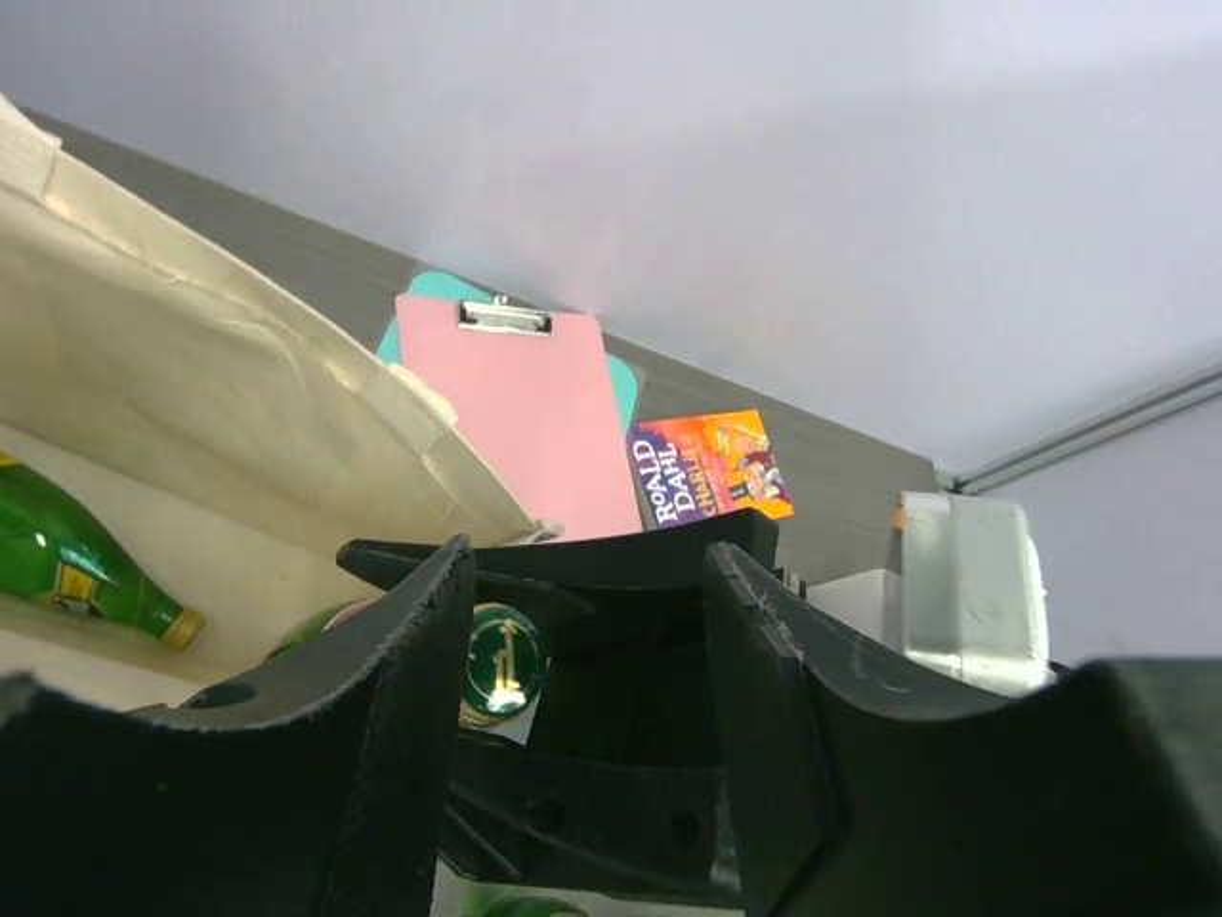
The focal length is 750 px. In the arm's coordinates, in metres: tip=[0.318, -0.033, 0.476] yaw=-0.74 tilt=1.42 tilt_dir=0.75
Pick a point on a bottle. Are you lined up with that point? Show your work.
Bottle: pixel (62, 558)
Spot straight below the gripper: (263, 788)
Offset right in the image ≈ -0.144 m
Offset up in the image ≈ 0.113 m
Image right, in the arm's axes = (cos(yaw), sin(yaw)) = (cos(-0.74), sin(-0.74)) = (0.738, -0.674)
Image up, in the arm's axes = (-sin(yaw), cos(yaw)) = (0.674, 0.738)
Move = offset right × image right + offset up × image up = -0.144 × (0.738, -0.674) + 0.113 × (0.674, 0.738) = (-0.030, 0.180) m
Target = tip + move = (0.318, -0.033) + (-0.030, 0.180) = (0.288, 0.147) m
Distance to move = √((-0.030)² + 0.180²) = 0.182 m
Lined up (within 0.02 m)? 0.182 ≥ 0.02, so no
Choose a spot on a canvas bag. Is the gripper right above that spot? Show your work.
Canvas bag: pixel (231, 434)
Spot straight below the gripper: (263, 788)
Offset right in the image ≈ -0.073 m
Offset up in the image ≈ 0.178 m
Image right, in the arm's axes = (cos(yaw), sin(yaw)) = (cos(-0.74), sin(-0.74)) = (0.738, -0.674)
Image up, in the arm's axes = (-sin(yaw), cos(yaw)) = (0.674, 0.738)
Move = offset right × image right + offset up × image up = -0.073 × (0.738, -0.674) + 0.178 × (0.674, 0.738) = (0.066, 0.181) m
Target = tip + move = (0.318, -0.033) + (0.066, 0.181) = (0.384, 0.148) m
Distance to move = √(0.066² + 0.181²) = 0.193 m
Lined up (within 0.02 m)? 0.193 ≥ 0.02, so no
